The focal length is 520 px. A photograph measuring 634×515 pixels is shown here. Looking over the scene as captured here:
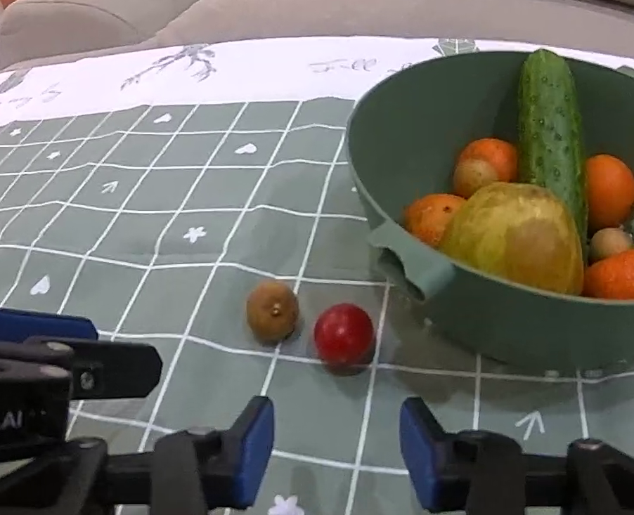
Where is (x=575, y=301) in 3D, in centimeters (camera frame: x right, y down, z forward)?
(8.0, 1.3, 15.0)

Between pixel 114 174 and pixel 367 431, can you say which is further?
pixel 114 174

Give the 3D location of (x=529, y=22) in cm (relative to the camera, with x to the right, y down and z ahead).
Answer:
(24.0, -27.2, 52.6)

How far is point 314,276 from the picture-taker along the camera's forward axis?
28.4 cm

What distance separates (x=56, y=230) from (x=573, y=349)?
1.079ft

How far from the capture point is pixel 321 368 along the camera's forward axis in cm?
24.2

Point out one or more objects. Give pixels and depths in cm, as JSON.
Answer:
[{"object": "green bowl", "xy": [557, 303], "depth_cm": 15.4}, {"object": "cucumber", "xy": [551, 140], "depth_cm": 24.7}]

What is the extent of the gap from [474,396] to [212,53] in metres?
0.469

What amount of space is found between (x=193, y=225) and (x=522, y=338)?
21.6cm

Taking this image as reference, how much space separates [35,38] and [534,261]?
2.711ft

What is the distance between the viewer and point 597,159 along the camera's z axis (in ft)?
0.860

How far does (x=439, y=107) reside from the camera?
29.1 centimetres

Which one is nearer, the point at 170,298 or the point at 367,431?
the point at 367,431

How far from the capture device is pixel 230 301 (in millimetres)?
274

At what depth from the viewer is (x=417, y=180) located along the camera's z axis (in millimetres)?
292

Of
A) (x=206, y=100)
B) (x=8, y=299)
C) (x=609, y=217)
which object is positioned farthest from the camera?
(x=206, y=100)

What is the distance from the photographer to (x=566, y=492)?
82mm

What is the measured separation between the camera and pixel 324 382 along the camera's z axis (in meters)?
0.236
